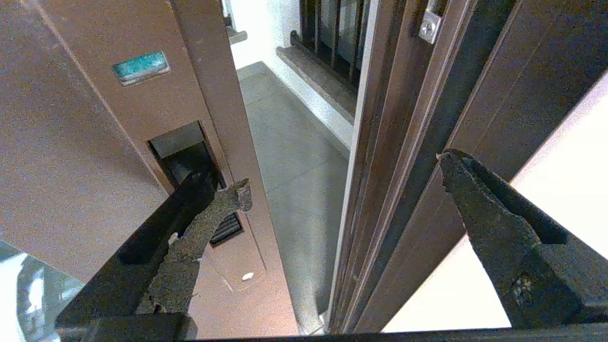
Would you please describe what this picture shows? A black two-fingered gripper is reaching toward a partly open brown door with a dark handle fitting, and a grey tiled floor and a barred railing or window can be seen through the gap.
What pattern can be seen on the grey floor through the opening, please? Large tiles with straight joint lines
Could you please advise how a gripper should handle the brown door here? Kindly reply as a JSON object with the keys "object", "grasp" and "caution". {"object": "brown door", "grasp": "hold it by the dark handle fitting and move it slowly along its natural path", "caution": "avoid striking the frame or pinching anything in the gap"}
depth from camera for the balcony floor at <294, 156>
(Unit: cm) Roughly 150 cm from the viewpoint.
